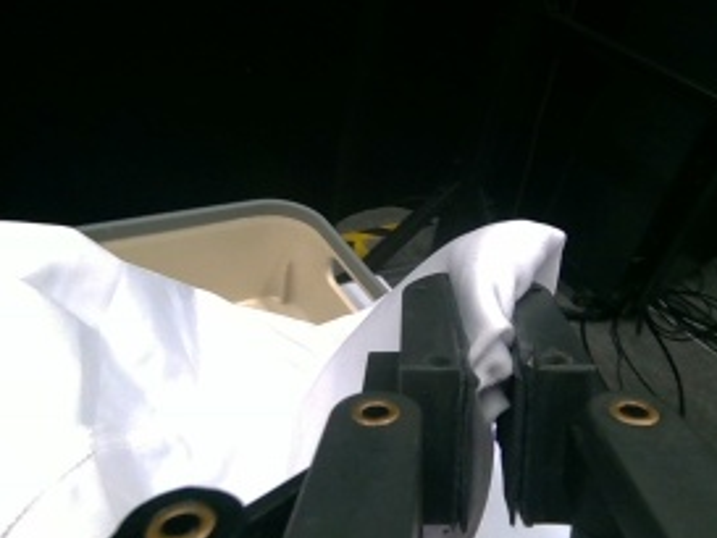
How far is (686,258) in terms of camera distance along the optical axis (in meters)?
1.543

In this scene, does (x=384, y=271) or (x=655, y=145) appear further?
(x=384, y=271)

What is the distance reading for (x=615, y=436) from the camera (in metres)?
0.061

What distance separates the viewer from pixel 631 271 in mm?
1479

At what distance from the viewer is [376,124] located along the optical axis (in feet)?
4.571

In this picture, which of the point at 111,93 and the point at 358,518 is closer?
the point at 358,518

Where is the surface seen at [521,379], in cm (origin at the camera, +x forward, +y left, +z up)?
(7.7, -2.3, -1.5)

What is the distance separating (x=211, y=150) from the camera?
4.006ft

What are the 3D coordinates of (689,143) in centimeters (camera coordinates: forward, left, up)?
(123.7, -75.9, 29.1)

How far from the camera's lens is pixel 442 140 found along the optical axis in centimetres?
153.0

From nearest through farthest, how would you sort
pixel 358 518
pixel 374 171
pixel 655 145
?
1. pixel 358 518
2. pixel 655 145
3. pixel 374 171

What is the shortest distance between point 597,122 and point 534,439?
1.426m

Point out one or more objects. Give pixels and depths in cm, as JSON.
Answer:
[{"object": "white cloth", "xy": [497, 297], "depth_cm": 9.5}]

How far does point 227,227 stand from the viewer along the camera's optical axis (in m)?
0.414

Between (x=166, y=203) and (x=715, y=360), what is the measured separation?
1.509 meters

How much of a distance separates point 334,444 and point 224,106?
1188 millimetres

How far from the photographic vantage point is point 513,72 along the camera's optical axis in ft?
4.100

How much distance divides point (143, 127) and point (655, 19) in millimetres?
1065
